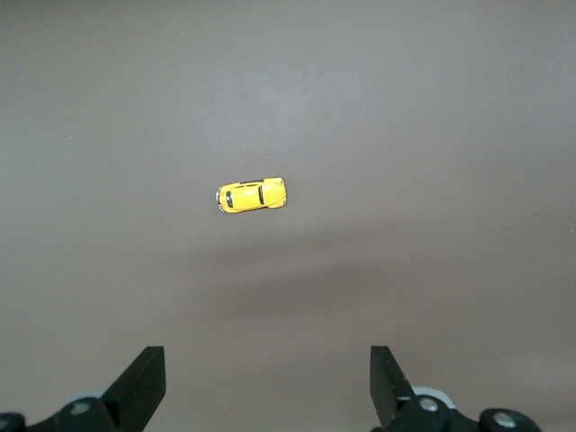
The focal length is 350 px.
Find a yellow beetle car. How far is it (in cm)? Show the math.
Location: (266, 193)
Edges: (216, 200), (286, 191)
Span in pixels = √((286 - 216)² + (200 - 191)²) = 71 px
True span ≈ 11.1 cm
Depth = focal length × true span / span in pixels = 350 × 11.1 / 71 = 54.7 cm
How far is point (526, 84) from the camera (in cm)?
54.3
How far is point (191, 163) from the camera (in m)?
0.56
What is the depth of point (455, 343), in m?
0.62
